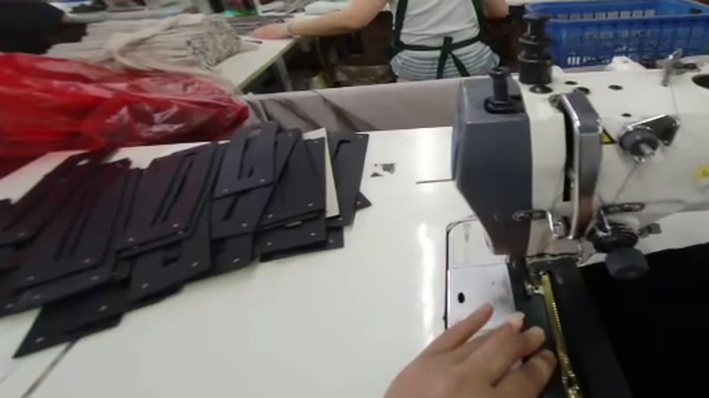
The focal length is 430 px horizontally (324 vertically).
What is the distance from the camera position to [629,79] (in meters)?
0.184

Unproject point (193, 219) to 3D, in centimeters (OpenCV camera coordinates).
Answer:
(-13.7, 1.8, 49.1)

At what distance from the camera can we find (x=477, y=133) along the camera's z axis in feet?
0.625

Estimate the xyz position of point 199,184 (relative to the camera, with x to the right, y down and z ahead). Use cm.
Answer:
(-15.4, -2.7, 54.7)

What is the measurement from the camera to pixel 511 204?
215 millimetres

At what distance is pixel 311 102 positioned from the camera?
0.969 meters

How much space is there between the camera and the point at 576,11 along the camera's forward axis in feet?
4.939

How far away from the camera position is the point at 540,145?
0.184 meters

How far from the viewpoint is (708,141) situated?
0.162m

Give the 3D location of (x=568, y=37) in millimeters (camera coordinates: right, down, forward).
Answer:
(701, -710, 1258)

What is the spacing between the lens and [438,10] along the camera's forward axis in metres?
1.244

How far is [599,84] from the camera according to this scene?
7.33 inches
